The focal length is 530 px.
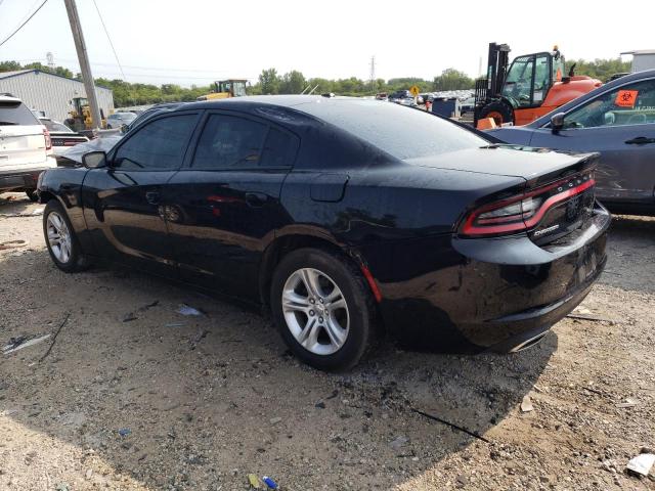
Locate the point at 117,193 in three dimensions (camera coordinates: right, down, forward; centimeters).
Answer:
(-170, -42, 425)

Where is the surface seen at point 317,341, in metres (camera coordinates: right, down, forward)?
(-0.06, 0.58, 3.16)

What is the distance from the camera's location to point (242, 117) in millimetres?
3520

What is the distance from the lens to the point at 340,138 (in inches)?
120

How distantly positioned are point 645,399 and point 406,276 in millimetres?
1458

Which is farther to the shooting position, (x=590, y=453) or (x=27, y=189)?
(x=27, y=189)

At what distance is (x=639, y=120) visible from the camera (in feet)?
18.4

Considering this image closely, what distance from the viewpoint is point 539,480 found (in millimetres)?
2271

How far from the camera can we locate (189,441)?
2629 mm

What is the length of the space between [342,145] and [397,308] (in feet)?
3.25

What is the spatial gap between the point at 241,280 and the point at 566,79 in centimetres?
1342

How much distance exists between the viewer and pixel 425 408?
281 centimetres

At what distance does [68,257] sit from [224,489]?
3.66m

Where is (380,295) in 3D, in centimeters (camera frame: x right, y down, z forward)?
(28, 26, 275)

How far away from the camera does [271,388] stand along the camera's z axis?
10.1 ft

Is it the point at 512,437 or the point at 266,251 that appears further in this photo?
the point at 266,251

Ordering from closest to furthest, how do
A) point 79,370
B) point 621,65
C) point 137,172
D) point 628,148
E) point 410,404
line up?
point 410,404 → point 79,370 → point 137,172 → point 628,148 → point 621,65

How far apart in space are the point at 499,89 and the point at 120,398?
15965 mm

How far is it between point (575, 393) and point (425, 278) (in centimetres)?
113

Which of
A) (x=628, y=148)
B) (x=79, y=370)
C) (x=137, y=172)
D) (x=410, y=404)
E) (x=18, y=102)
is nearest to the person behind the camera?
(x=410, y=404)

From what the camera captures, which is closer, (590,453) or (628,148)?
(590,453)

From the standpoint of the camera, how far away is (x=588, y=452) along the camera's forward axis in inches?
95.4

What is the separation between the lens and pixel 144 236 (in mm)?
4062
